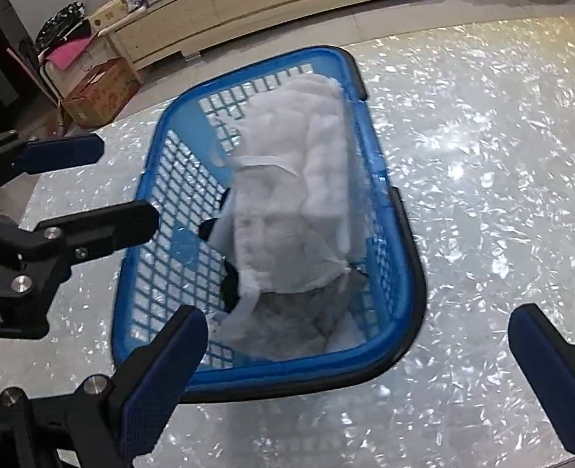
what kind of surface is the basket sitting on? a shiny, speckled light grey surface
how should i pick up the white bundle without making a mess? grip it gently around its middle and lift it straight up so it doesn't snag on the basket.
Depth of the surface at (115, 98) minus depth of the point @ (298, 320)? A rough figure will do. The depth gap between the point @ (298, 320) and the farther surface at (115, 98) is 135 centimetres.
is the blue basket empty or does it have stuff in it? it has stuff in it, including a soft-looking white bundle.
